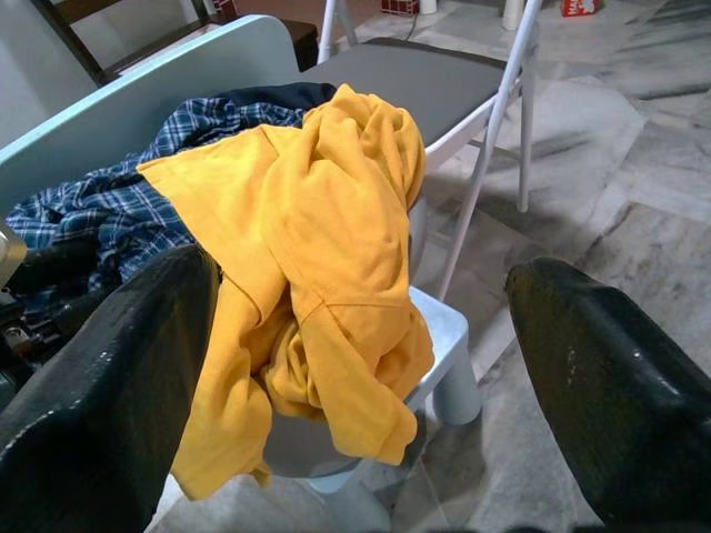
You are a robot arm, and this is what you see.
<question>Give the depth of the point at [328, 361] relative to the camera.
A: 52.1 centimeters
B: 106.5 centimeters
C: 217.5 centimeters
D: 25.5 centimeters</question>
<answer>D</answer>
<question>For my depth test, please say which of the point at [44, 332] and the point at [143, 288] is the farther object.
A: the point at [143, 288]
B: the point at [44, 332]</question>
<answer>B</answer>
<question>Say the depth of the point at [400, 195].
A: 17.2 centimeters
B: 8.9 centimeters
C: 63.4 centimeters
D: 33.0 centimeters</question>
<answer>D</answer>
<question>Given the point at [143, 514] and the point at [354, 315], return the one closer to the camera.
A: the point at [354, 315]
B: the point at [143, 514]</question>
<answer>B</answer>
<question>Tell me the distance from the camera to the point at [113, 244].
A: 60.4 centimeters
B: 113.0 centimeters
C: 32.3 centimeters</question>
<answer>C</answer>
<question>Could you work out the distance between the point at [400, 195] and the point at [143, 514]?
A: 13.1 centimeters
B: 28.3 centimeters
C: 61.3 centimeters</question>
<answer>B</answer>
